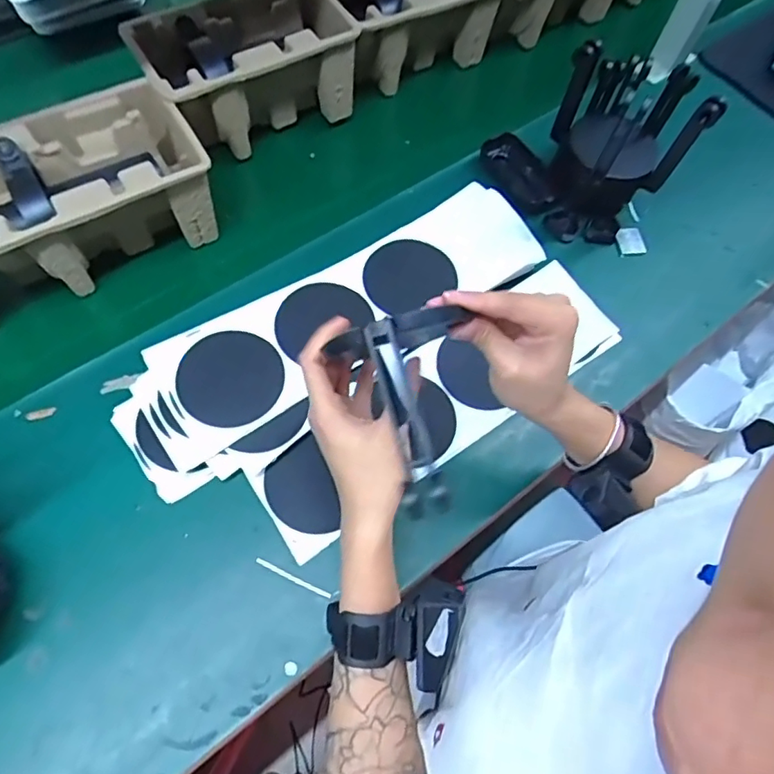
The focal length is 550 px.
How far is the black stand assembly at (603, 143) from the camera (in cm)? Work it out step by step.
Edge pixels: (689, 65), (548, 231)
Physical size ≈ 23.4 cm
Size in pixels = sqrt((689 - 548)^2 + (231 - 65)^2) = 218 px
Depth = focal length * physical size / size in pixels = 550 * 23.4 / 218 = 59.0 cm
